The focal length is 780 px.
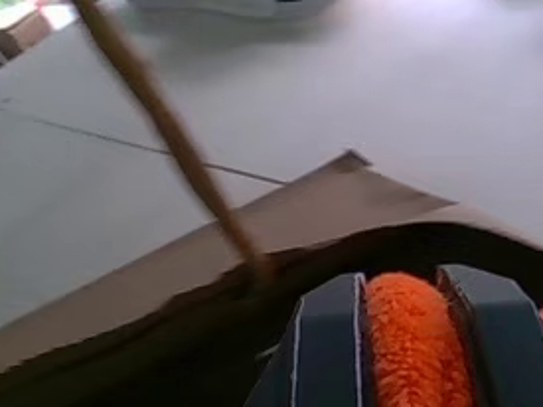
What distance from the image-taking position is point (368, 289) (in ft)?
0.290

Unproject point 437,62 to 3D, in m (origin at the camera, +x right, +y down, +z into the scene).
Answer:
(0.099, -0.084, 0.466)

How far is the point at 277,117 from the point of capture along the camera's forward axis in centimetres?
47.3

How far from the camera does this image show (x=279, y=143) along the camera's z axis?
0.448 meters

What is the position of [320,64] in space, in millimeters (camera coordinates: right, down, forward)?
(33, -90, 514)

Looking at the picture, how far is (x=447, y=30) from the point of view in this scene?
0.494m

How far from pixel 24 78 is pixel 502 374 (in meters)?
0.667

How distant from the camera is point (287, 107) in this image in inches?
18.87

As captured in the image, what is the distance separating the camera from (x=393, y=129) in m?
0.420

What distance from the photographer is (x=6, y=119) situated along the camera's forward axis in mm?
622

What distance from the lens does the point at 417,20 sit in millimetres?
521

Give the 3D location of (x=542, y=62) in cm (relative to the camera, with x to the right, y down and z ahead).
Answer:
(15.0, -7.8, 42.6)

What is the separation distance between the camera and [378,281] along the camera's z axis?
3.54 inches
